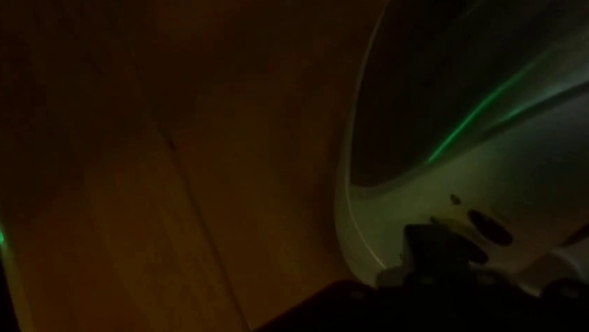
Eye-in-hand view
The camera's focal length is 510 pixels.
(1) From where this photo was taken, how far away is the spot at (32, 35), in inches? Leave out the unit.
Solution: 11
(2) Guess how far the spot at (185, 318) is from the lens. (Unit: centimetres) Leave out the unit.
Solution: 23
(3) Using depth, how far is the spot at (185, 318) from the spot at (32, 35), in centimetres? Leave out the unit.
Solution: 18
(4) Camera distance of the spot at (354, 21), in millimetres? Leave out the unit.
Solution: 339
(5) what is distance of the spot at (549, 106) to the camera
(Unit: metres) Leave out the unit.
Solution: 0.13
